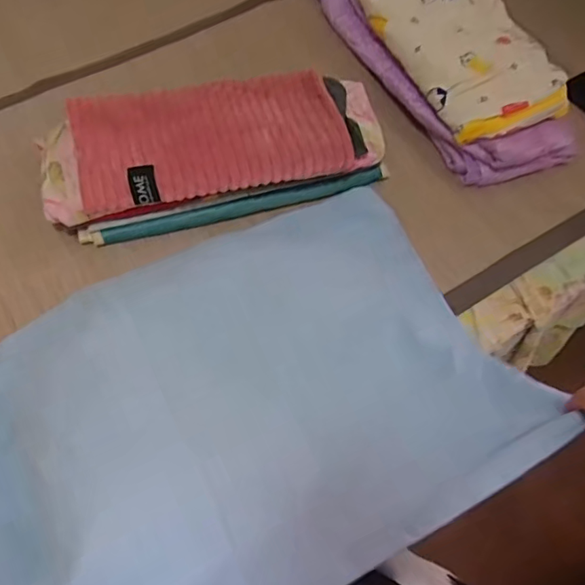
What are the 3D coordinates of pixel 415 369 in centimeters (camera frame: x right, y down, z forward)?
(14.4, 9.4, 64.2)

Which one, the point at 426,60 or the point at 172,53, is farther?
the point at 172,53

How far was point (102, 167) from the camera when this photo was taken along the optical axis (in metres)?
0.726

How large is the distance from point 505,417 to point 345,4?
820 mm

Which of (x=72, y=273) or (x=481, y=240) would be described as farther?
(x=481, y=240)

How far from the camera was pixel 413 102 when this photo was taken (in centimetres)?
92.8

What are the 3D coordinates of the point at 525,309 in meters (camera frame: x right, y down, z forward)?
(0.340, 0.026, 0.815)

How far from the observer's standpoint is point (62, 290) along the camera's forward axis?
0.730 m

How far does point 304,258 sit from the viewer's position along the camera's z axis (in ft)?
2.312

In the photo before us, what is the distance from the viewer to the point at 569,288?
83.9cm

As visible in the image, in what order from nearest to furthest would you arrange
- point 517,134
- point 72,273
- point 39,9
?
point 72,273 < point 517,134 < point 39,9

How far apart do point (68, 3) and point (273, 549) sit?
106.3 centimetres

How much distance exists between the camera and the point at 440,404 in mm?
627

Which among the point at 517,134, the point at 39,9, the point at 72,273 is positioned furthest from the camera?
the point at 39,9

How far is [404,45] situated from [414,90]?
2.95 inches

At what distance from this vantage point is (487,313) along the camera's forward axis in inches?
30.62

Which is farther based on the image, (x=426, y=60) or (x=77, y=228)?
(x=426, y=60)

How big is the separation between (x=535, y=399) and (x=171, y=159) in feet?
1.842

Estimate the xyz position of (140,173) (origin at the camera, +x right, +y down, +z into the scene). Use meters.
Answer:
(-0.222, -0.171, 0.727)

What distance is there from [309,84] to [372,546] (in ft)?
2.261

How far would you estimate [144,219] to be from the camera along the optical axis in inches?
30.47

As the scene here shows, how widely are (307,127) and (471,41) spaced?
12.56 inches

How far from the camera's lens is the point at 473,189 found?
35.58 inches
